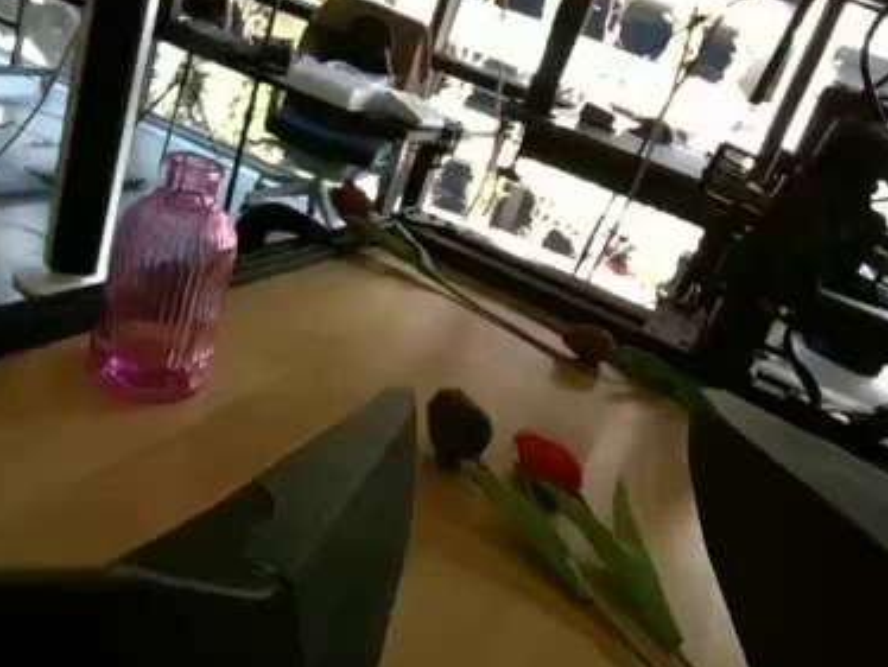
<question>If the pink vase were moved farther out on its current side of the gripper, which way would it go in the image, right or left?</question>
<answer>left</answer>
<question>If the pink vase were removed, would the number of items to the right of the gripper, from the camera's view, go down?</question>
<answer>no</answer>
